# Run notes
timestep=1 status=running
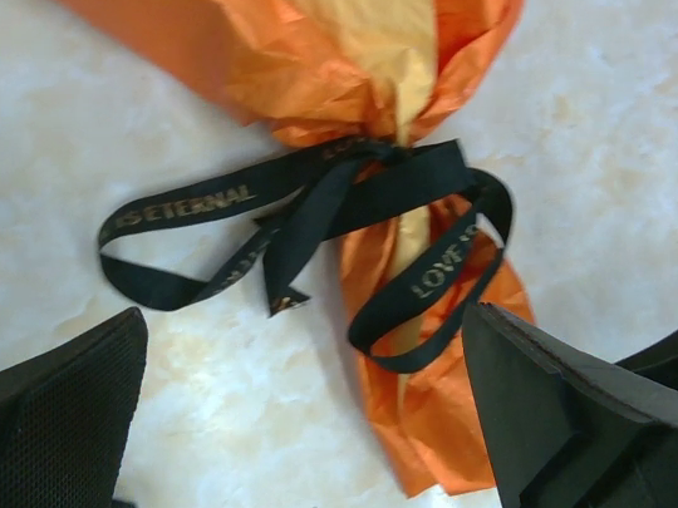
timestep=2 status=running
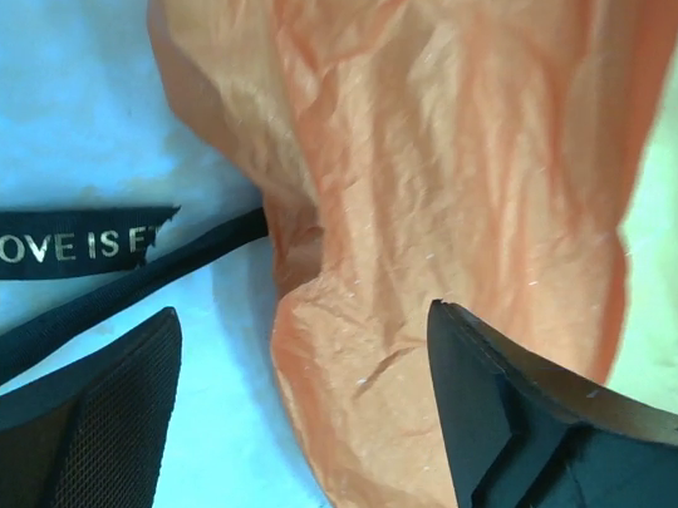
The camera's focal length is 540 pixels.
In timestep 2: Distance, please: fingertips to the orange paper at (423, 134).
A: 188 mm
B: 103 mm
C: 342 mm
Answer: B
